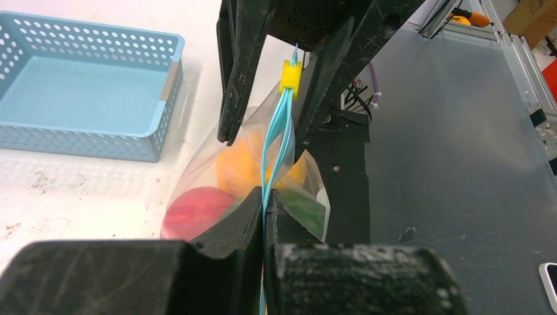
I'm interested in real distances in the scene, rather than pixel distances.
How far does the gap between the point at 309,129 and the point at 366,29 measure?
0.05m

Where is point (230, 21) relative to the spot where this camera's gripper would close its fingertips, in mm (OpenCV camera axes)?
(-20, -93, 4)

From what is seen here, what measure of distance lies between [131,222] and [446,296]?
42.9cm

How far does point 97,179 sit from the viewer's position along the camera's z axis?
1.359ft

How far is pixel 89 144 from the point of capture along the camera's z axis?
0.39 metres

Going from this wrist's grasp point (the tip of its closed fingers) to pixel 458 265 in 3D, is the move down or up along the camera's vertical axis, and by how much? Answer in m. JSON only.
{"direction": "down", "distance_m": 0.141}

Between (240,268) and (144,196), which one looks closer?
(240,268)

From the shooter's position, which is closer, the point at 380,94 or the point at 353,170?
the point at 353,170

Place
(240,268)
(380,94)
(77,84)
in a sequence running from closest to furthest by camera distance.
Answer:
(240,268) → (77,84) → (380,94)

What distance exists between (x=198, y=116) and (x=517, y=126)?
2.139ft

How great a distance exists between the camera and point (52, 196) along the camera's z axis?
1.291ft

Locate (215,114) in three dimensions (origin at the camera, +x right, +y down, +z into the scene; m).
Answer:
(-0.108, -0.082, 0.501)

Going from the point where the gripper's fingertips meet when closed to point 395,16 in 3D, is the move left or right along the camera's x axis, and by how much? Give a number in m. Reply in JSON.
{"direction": "right", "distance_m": 0.056}

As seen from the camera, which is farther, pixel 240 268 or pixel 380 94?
pixel 380 94

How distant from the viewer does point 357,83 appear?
586 millimetres

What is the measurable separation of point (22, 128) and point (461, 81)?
0.81 m

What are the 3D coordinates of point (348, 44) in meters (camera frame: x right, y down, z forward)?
(0.032, -0.051, 0.125)

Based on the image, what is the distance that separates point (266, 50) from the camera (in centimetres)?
60.0

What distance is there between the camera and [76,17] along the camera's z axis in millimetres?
571

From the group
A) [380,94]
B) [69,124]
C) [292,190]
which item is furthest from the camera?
[380,94]

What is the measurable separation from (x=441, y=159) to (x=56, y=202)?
0.63m

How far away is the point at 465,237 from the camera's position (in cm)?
45.1

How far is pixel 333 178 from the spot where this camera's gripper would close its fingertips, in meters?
0.33

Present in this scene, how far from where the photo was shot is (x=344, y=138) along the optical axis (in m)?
0.51

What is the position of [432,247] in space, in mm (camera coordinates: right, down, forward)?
(240, 133, 434)

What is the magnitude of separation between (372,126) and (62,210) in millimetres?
515

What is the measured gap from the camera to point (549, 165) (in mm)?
554
